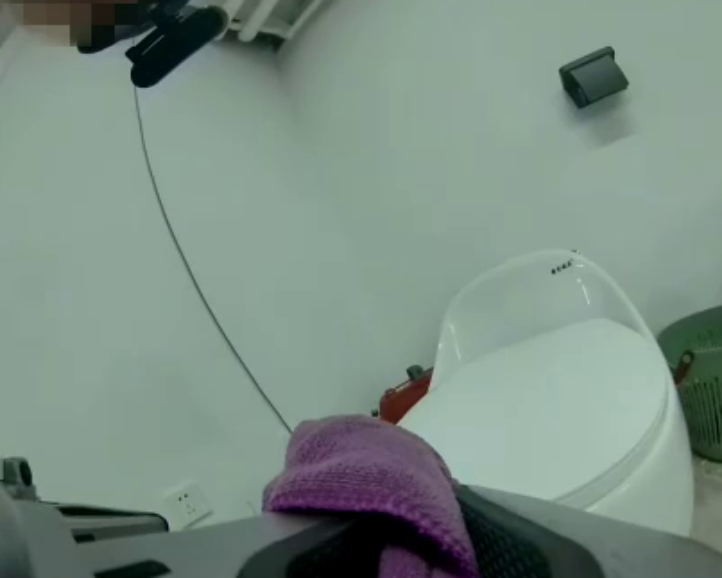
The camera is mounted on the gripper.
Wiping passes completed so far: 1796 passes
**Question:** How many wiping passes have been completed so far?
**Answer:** 1796 passes

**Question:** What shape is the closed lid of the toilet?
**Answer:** The toilet lid is a rounded oval.

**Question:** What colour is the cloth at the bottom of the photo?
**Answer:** The cloth is purple.

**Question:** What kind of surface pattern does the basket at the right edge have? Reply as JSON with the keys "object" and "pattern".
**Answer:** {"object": "basket", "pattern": "rows of small holes or slots"}

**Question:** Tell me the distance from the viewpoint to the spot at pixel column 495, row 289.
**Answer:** 22.9 inches

